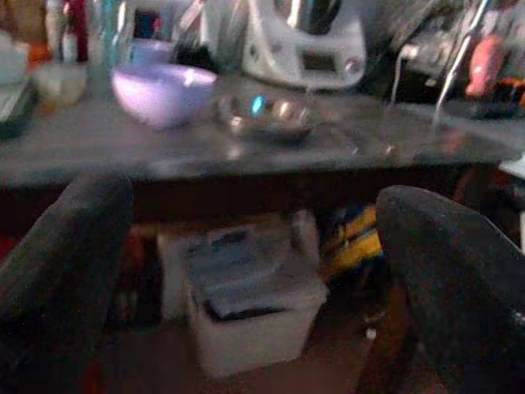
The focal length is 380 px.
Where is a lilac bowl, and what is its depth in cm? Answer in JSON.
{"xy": [163, 95], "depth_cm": 46.7}
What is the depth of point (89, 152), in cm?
40.5
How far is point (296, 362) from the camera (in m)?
1.041
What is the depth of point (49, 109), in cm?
52.2
